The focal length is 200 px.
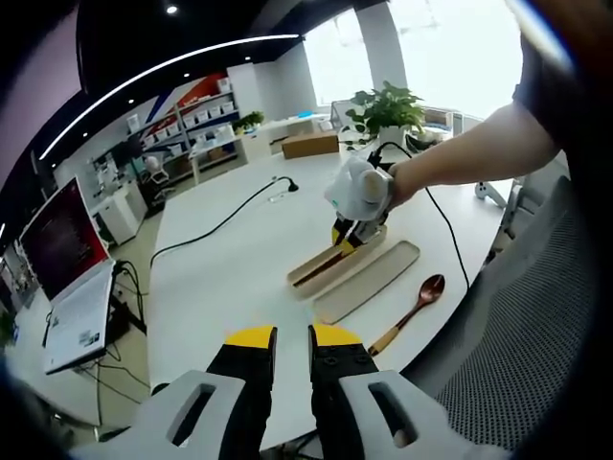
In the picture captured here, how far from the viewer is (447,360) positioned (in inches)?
7.26

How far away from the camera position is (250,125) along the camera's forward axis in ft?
9.918

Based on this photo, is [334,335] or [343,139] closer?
[334,335]

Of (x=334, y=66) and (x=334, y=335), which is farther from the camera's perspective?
(x=334, y=66)

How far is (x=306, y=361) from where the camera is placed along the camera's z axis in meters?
0.249

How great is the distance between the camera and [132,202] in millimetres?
3050

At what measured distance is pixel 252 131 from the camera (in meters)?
2.852

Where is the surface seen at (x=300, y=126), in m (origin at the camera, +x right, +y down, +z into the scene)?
(0.000, -2.109, 3.696)

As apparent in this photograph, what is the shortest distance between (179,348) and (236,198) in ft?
1.933

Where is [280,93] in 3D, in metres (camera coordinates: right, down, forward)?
(-0.608, -4.185, 5.078)

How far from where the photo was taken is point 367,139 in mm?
892

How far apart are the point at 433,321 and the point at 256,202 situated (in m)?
0.625

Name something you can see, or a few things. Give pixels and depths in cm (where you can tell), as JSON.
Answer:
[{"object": "spoon", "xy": [414, 307], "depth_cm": 27.4}, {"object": "cardboard box", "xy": [311, 149], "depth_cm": 100.8}, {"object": "black cable", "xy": [222, 223]}, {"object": "potted plant", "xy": [388, 115], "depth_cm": 81.0}, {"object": "case", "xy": [330, 273], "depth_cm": 37.2}, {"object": "mesh chair", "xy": [516, 364]}]

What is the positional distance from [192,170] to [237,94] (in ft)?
8.272

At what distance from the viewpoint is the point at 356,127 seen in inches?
34.79

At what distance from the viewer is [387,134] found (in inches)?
35.41

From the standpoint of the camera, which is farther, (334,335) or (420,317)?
(420,317)

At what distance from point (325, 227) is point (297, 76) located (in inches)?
209.56
